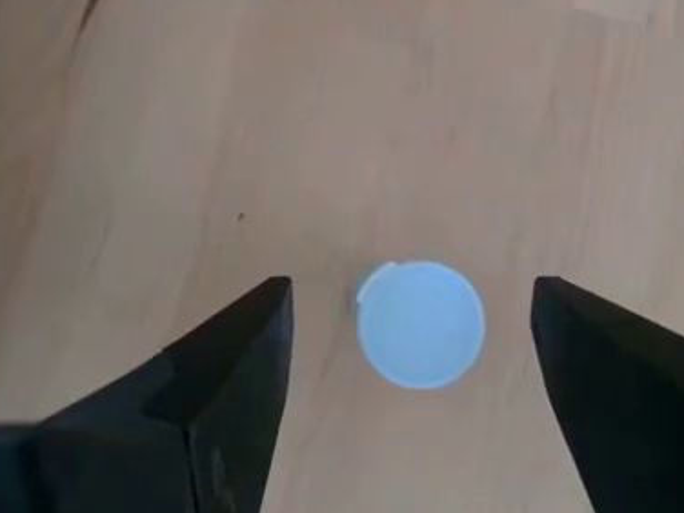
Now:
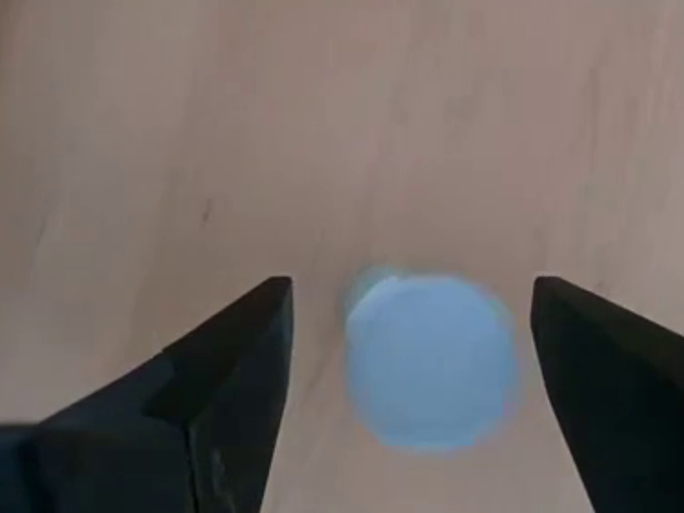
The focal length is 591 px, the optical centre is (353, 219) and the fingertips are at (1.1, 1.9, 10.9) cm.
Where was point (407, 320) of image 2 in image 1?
[403, 293]
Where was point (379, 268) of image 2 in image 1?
[380, 260]
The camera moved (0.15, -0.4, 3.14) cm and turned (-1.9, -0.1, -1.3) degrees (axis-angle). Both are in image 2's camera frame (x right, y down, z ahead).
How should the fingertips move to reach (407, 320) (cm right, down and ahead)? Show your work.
Same point in image 1: (403, 293)
Lens distortion: small
Corrected for the turn = (403, 293) rotated by (1.9, 0.1, 1.3) degrees = (402, 274)
Disparity in y = 274 − 320 = -46 px
Pixels from centre = 274 − 219 = 55 px
Depth = (focal length × move down − pixels from centre × move ahead) / disparity = (591 × (-0.4) − 55 × 3.14) / (-46) = (-236.4 − 172.7) / (-46) = -409.1 / (-46) = 8.9 cm
Right of the camera = (x − centre x) × depth / focal length = (407 − 353) × 8.9 / 591 = 0.8 cm
Down from the camera = (y − centre y) × depth / focal length = (320 − 219) × 8.9 / 591 = 1.5 cm
From the fingertips = (right, down, depth) − fingertips = (0.8, 1.5, 8.9) − (1.1, 1.9, 10.9) = (-0.3, -0.4, -2.0) cm
Between the fingers? maybe
